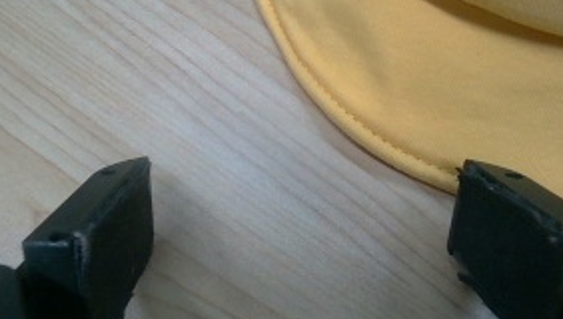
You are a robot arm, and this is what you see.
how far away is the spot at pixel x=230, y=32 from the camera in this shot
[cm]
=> roughly 13.9cm
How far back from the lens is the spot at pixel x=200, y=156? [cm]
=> roughly 11.6cm
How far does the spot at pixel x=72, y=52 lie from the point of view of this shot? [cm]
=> roughly 13.2cm
